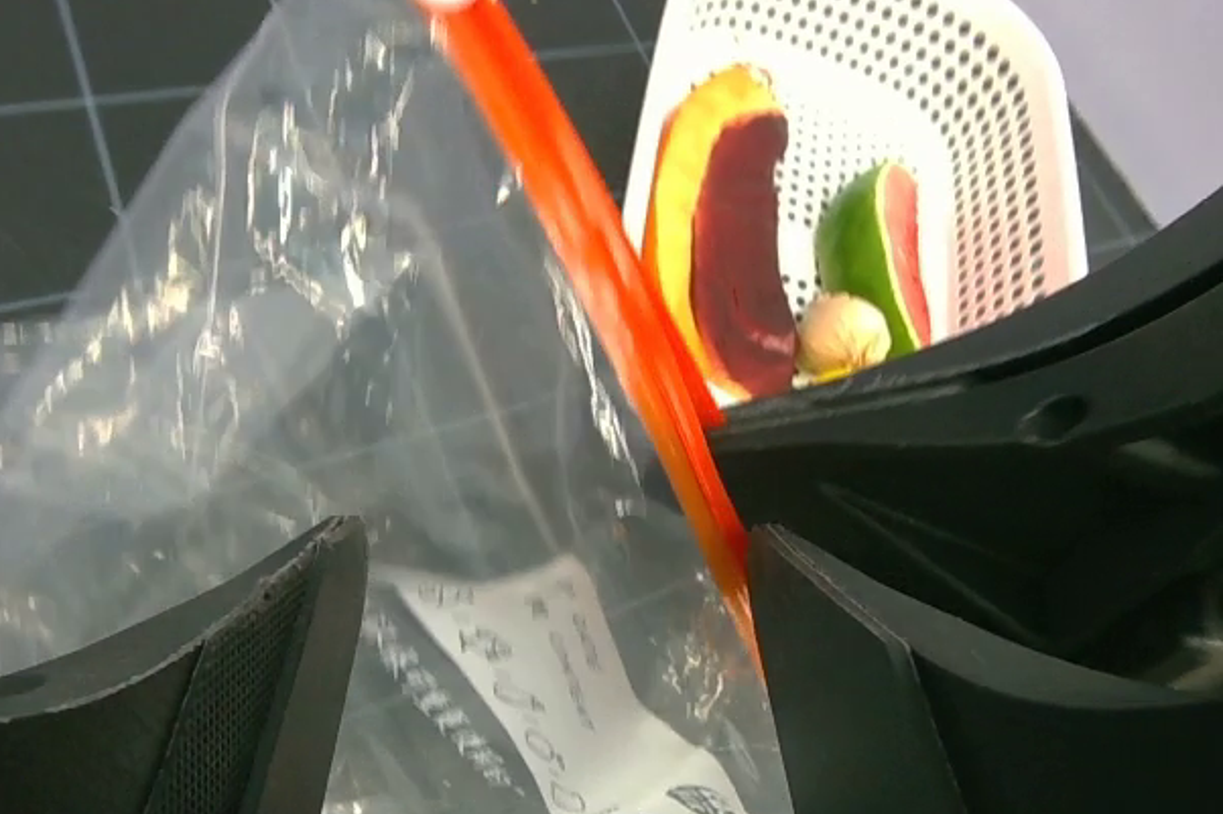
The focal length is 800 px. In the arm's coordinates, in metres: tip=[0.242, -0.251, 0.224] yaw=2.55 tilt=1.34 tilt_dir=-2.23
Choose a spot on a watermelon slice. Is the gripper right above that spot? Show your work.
Watermelon slice: pixel (868, 238)
Where the gripper would land: (434, 703)
Error right in the image ≈ 0.210 m
Error up in the image ≈ 0.240 m
Image right, in the arm's axes = (cos(yaw), sin(yaw)) = (cos(2.55), sin(2.55)) = (-0.830, 0.558)
Image up, in the arm's axes = (-sin(yaw), cos(yaw)) = (-0.558, -0.830)
Move = error right × image right + error up × image up = 0.210 × (-0.830, 0.558) + 0.240 × (-0.558, -0.830) = (-0.308, -0.082) m
Target = tip + move = (0.242, -0.251) + (-0.308, -0.082) = (-0.066, -0.333) m
Distance to move = √((-0.308)² + (-0.082)²) = 0.319 m
Lined up (within 0.02 m)? 0.319 ≥ 0.02, so no
